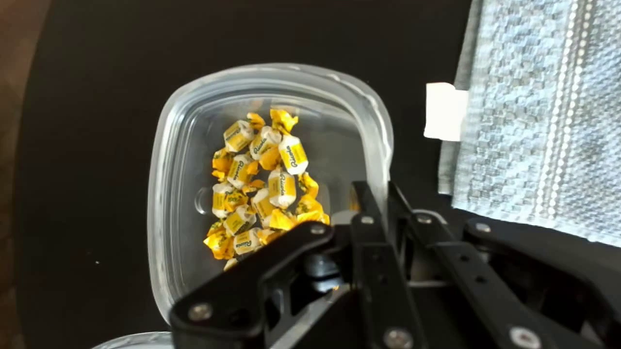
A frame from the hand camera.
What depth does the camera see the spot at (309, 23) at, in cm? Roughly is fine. 26
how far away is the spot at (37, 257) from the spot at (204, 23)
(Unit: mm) 268
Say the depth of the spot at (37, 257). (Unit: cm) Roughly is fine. 33
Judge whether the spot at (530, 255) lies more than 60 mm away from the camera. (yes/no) yes
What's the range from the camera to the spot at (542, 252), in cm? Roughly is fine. 11
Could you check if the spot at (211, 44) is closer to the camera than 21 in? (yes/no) yes
